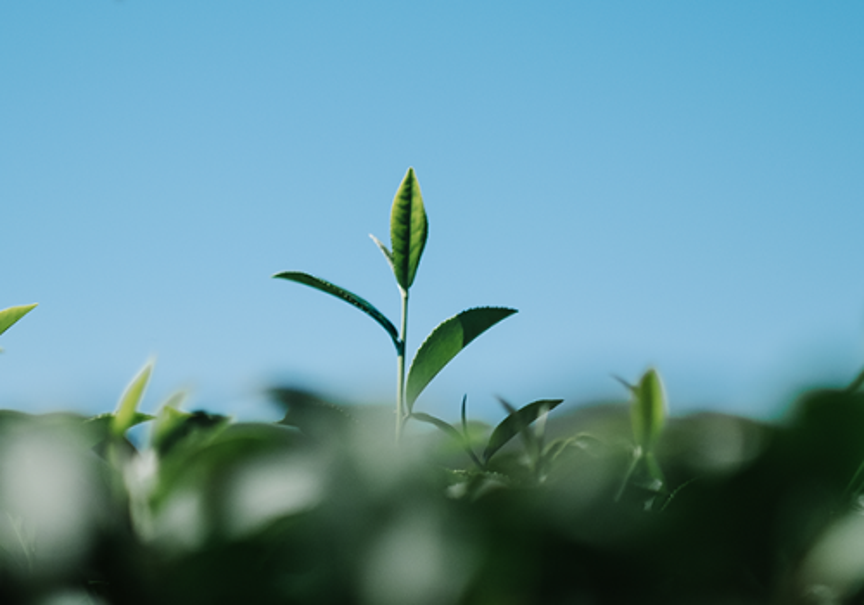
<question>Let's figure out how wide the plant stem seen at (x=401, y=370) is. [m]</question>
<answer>Maybe 0.002 m.</answer>
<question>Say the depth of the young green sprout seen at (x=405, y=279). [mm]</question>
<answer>Approximately 388 mm.</answer>
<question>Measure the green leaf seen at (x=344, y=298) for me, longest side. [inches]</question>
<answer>1.7 in, roughly.</answer>
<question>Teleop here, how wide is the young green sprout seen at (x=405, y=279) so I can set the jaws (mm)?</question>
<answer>Maybe 80 mm.</answer>
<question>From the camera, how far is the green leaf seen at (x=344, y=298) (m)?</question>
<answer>Maybe 0.375 m.</answer>
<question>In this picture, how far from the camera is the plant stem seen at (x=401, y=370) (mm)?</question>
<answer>That's 359 mm.</answer>
